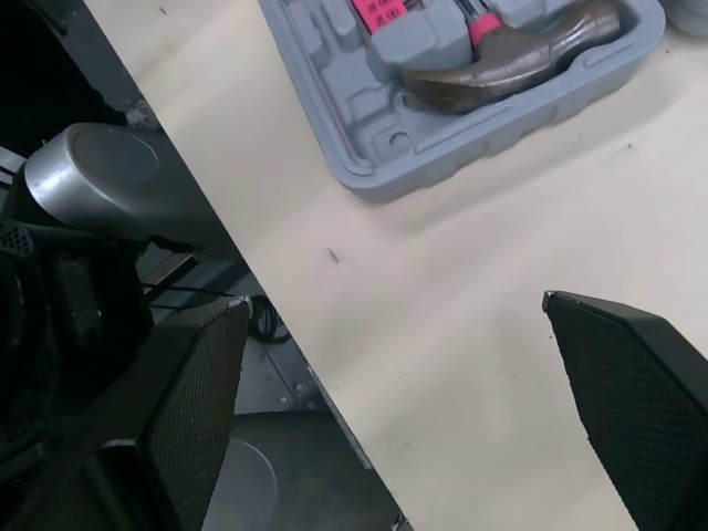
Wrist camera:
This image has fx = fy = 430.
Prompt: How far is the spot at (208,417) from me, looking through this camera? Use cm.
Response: 7.3 cm

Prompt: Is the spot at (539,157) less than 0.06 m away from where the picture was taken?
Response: no

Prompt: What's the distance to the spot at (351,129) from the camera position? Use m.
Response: 0.166 m

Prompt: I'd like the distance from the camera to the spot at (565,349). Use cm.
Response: 9.4 cm

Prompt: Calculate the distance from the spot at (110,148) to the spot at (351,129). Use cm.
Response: 23.6 cm

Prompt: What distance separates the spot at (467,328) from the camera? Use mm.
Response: 145 mm

